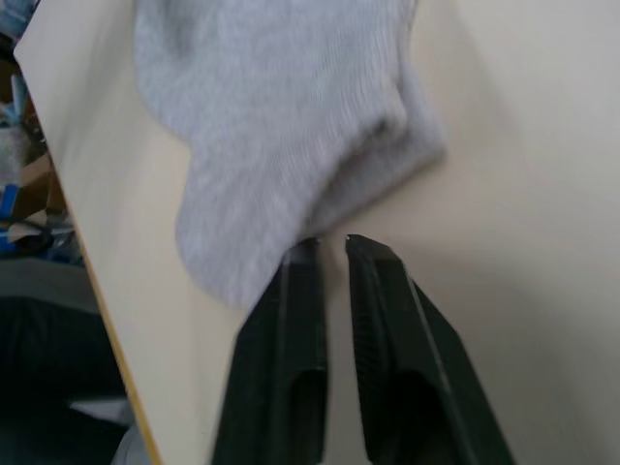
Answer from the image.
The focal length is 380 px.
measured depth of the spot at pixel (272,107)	12.6 cm
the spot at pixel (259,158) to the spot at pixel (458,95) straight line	5.9 cm
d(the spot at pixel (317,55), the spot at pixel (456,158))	5.2 cm
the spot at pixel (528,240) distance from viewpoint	8.3 cm
